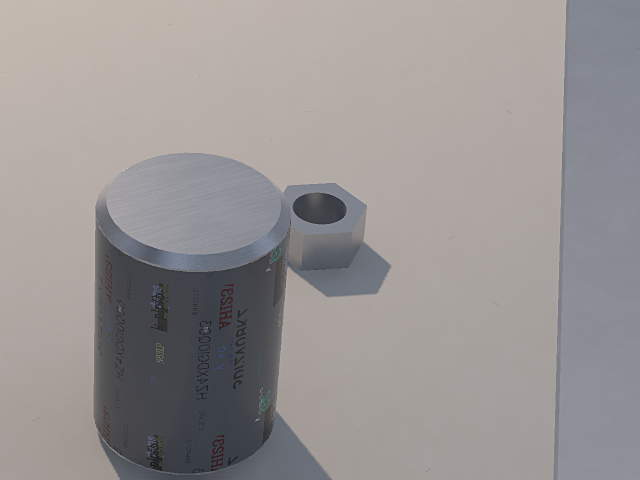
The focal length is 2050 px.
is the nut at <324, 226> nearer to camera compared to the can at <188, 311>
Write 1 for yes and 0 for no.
0
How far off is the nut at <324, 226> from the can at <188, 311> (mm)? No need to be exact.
172 millimetres
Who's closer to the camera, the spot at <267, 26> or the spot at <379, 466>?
The spot at <379, 466>
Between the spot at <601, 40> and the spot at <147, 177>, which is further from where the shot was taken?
The spot at <601, 40>
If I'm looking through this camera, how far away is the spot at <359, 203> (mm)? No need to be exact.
936 millimetres
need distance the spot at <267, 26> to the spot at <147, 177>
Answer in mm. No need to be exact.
327 millimetres
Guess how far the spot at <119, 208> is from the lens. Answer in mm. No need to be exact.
767 millimetres
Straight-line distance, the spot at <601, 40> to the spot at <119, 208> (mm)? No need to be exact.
2163 millimetres
